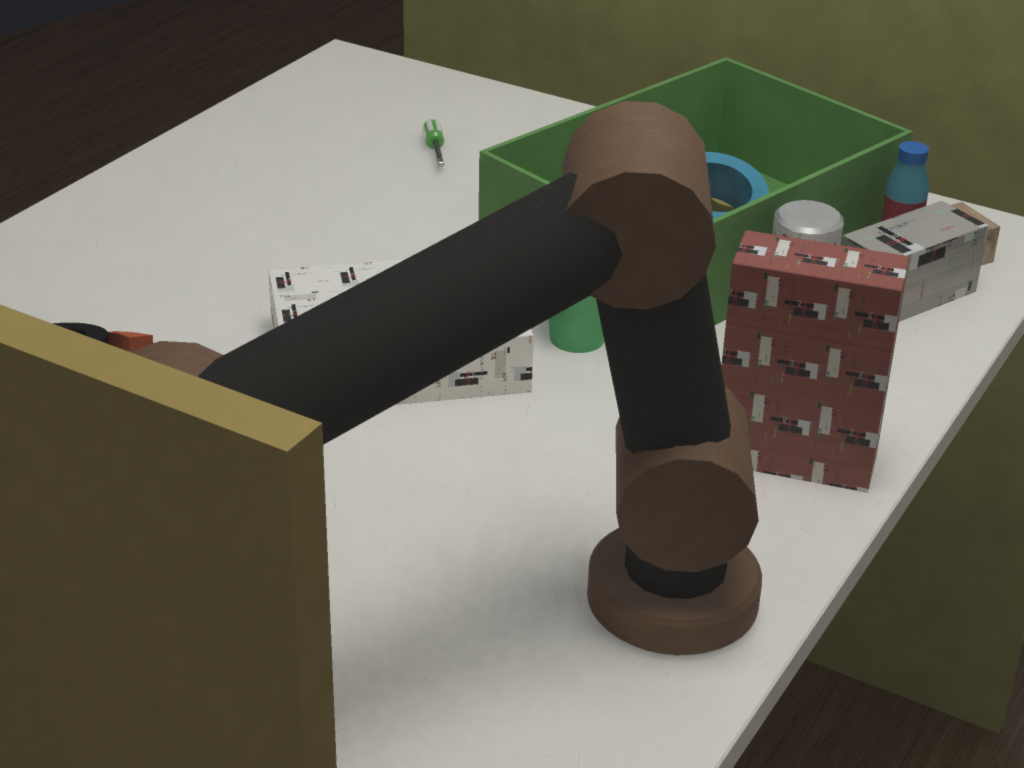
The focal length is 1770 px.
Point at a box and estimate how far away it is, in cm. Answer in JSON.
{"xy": [812, 354], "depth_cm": 146.9}
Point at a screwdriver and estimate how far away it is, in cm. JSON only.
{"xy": [434, 138], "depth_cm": 206.3}
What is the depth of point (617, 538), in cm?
140.7
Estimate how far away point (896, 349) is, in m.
1.73
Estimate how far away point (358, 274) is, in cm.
169.6
